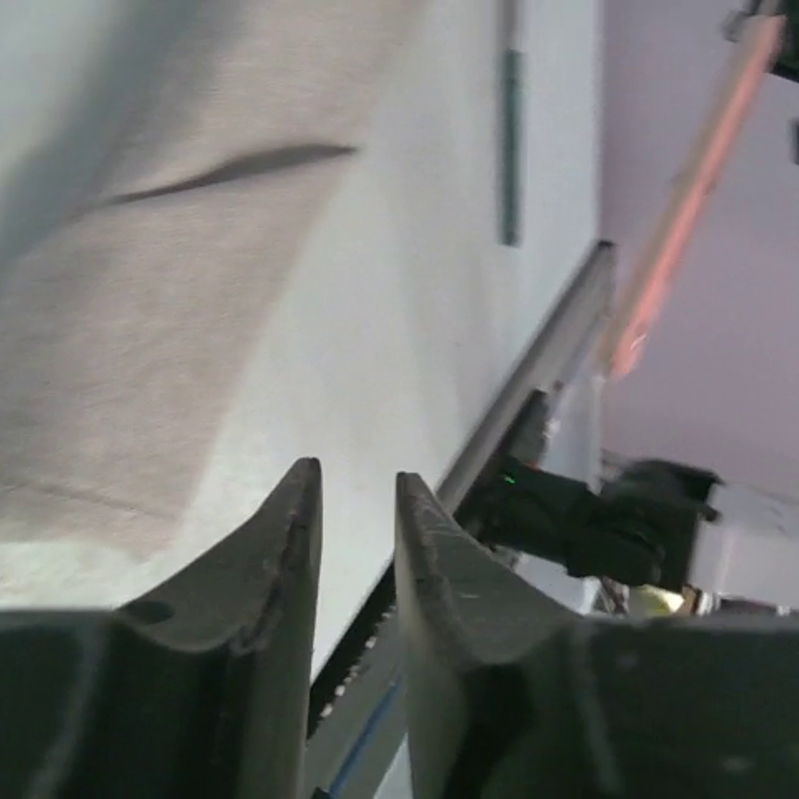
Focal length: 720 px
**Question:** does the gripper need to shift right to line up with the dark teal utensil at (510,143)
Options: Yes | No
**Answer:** Yes

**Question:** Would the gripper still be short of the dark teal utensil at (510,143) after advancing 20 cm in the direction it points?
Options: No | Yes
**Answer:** Yes

